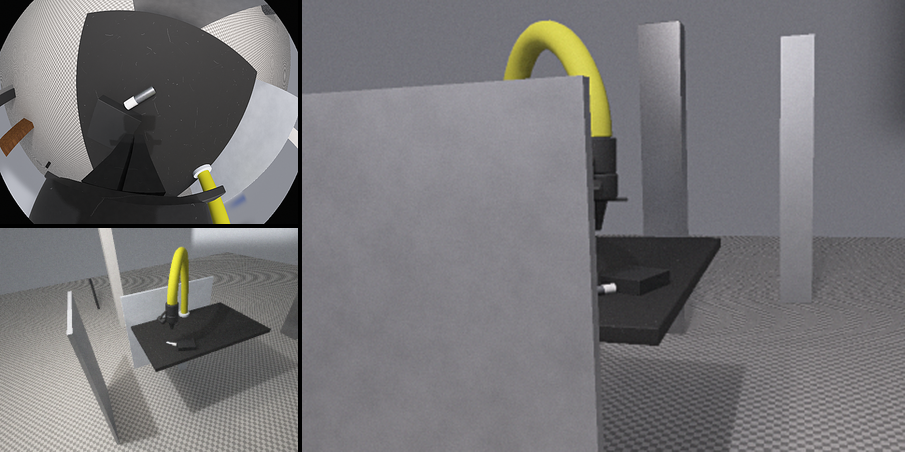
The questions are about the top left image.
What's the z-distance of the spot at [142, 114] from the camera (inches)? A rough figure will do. about 9 inches
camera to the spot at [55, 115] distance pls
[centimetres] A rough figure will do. about 87 centimetres
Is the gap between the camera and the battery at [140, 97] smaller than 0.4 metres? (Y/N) Y
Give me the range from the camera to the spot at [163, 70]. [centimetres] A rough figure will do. about 18 centimetres
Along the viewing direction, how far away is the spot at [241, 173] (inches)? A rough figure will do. about 11 inches
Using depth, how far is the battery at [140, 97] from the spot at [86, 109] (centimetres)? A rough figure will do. about 14 centimetres
